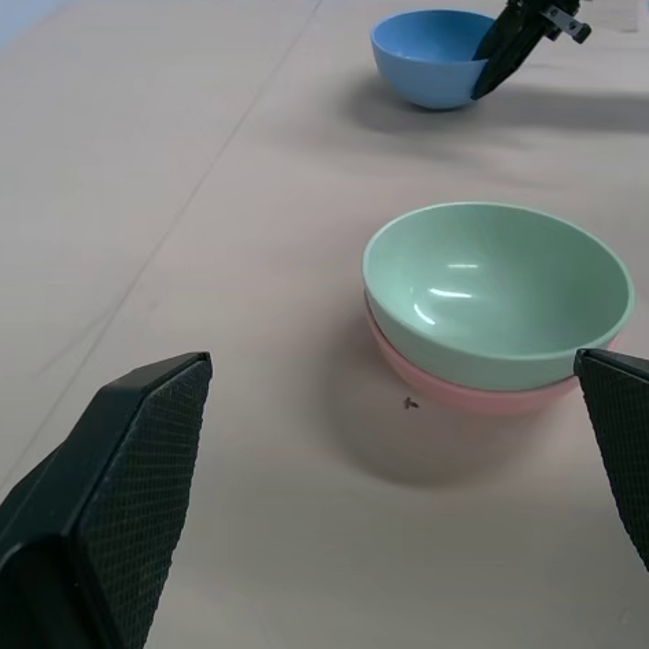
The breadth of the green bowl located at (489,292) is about 12.2 cm.
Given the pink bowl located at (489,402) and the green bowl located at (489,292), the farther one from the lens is the green bowl.
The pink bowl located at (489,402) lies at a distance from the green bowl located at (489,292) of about 10.3 cm.
